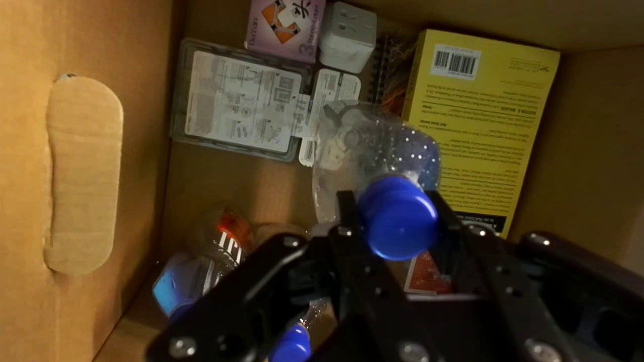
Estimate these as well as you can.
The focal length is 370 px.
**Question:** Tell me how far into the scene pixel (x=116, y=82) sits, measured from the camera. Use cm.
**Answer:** 23.3

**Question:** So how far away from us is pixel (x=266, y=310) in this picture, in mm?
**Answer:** 100

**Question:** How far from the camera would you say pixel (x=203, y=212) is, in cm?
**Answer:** 40.1

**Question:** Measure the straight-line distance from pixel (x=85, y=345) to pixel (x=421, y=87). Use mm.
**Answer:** 345

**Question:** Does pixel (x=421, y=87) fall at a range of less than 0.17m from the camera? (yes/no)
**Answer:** no

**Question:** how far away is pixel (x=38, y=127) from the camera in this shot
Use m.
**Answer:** 0.163

